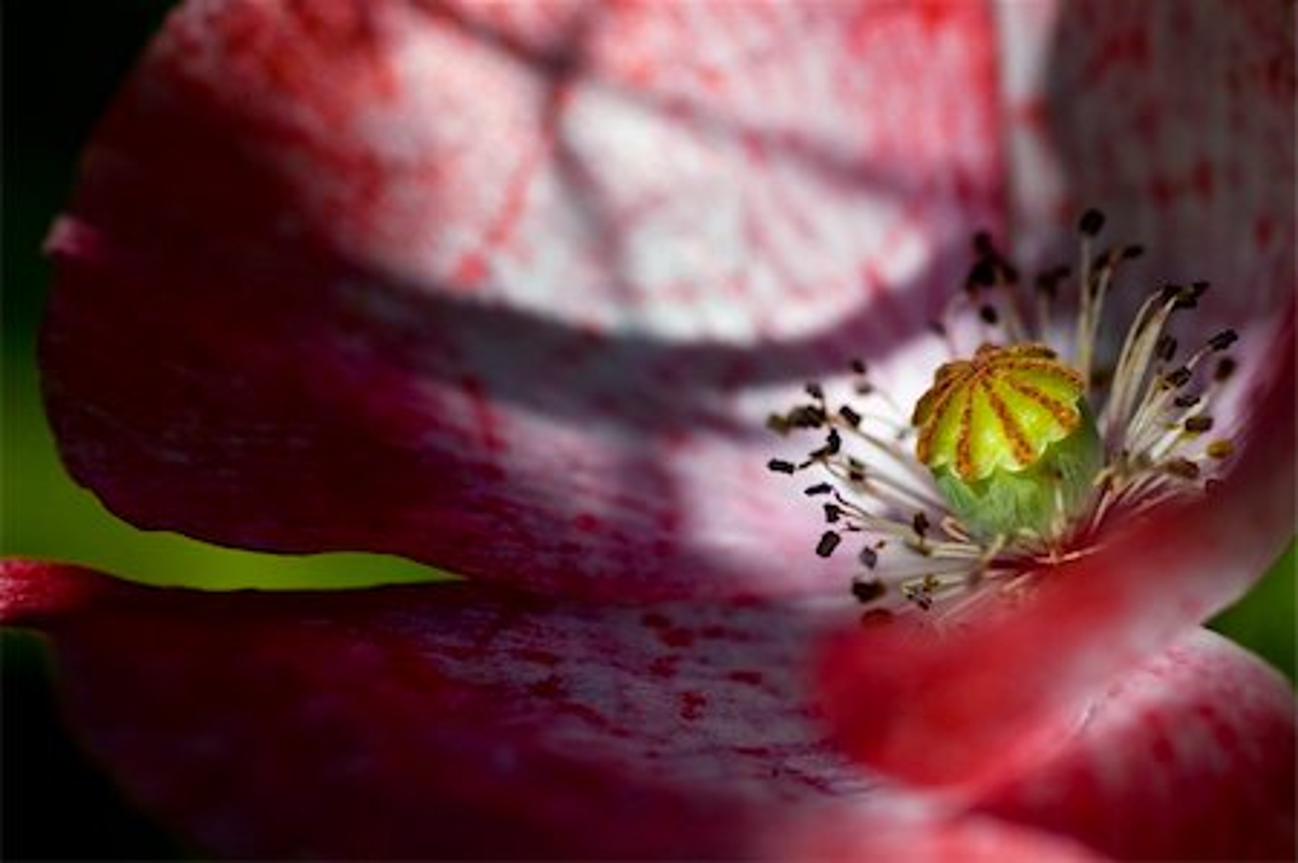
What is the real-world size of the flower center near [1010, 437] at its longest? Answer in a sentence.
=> That's around 2.3 cm.
